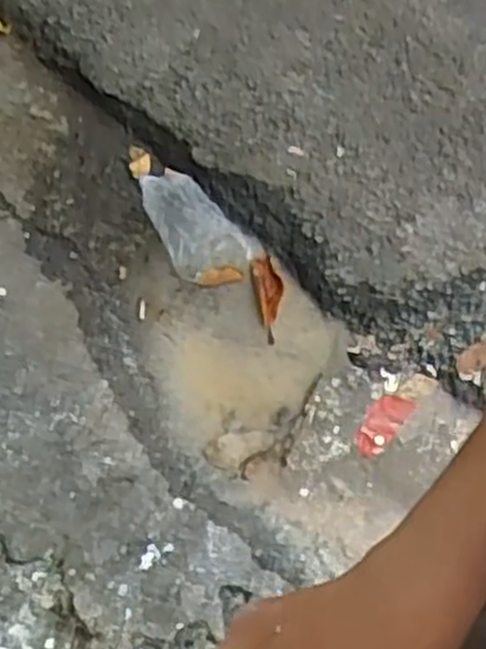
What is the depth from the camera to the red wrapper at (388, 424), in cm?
137.1
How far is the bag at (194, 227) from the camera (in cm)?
150.0
